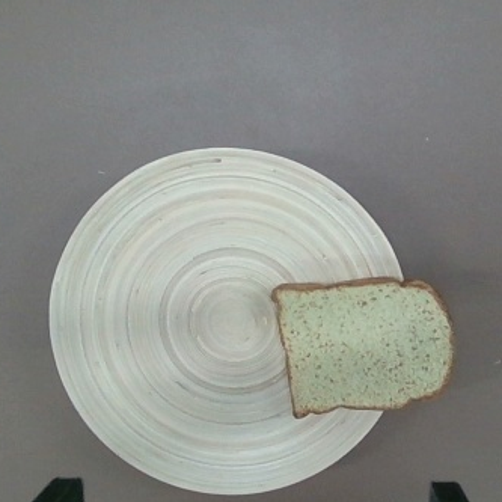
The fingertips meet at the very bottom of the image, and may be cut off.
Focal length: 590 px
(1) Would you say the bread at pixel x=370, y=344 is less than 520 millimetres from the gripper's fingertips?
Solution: yep
